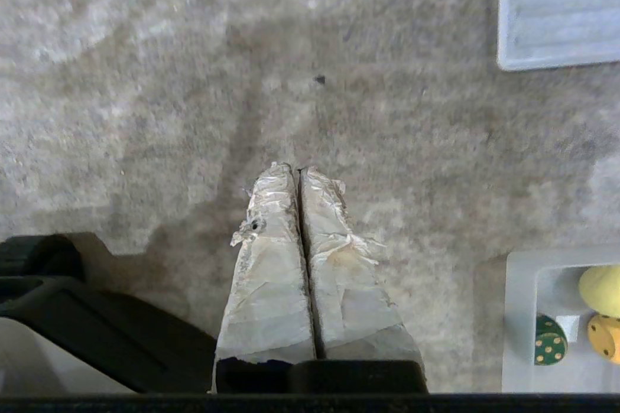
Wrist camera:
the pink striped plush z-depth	no pink striped plush visible
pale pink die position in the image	can't see any pale pink die
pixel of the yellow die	<615, 339>
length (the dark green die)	0.058 metres
